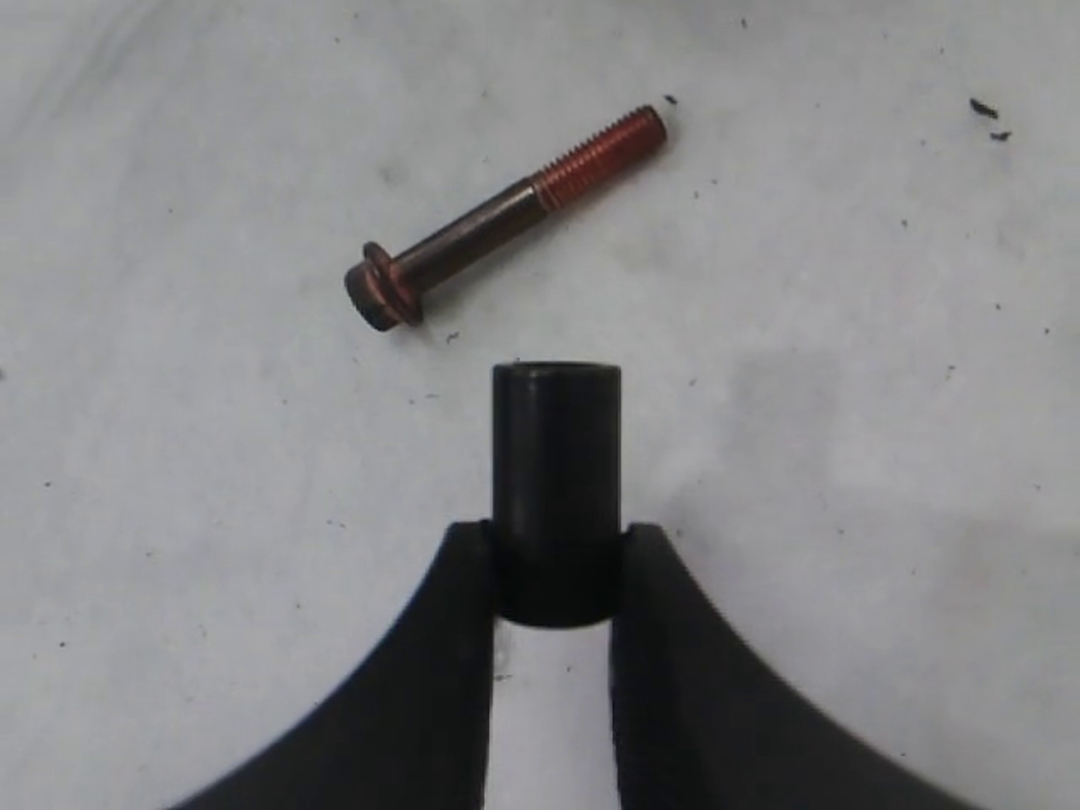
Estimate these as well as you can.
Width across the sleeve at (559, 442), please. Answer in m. 0.02 metres or so.
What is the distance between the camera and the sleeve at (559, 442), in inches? The camera is 4 inches from the sleeve at (559, 442).
